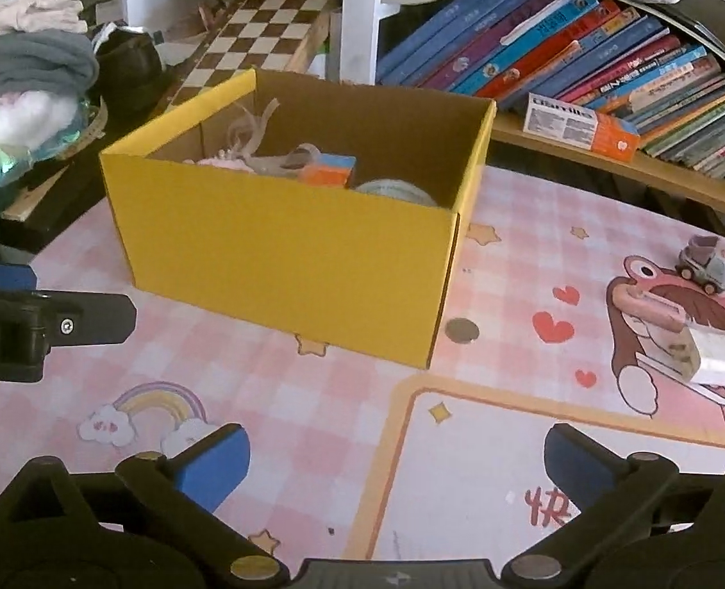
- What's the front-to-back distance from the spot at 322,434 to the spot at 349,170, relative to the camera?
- 128 millimeters.
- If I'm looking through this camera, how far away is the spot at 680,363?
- 312 millimeters.
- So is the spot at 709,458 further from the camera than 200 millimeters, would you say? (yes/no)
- Yes.
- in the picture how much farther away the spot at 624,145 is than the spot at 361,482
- 257 millimeters.
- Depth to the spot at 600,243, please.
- 438 millimeters.
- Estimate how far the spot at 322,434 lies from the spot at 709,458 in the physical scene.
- 263 millimeters.
